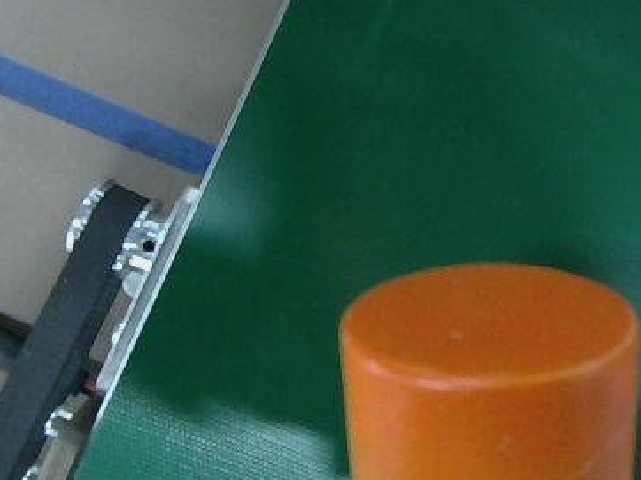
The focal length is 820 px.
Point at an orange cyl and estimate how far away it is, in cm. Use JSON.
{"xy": [493, 372], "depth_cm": 11.2}
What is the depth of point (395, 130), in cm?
16.5
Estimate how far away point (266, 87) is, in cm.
16.3
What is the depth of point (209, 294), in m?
0.17
